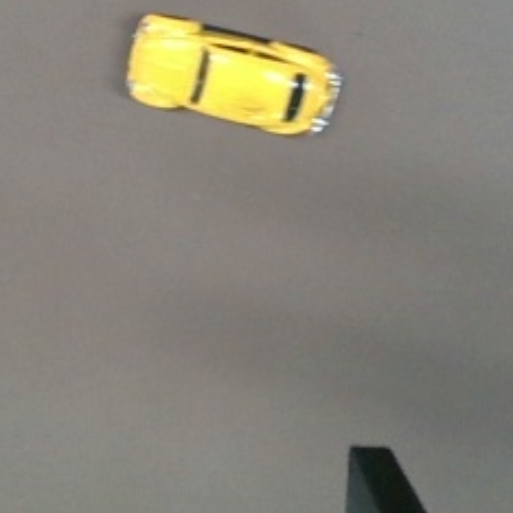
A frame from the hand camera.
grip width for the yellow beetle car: 1.8 inches
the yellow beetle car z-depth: 16.6 inches
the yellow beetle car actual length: 4.4 inches
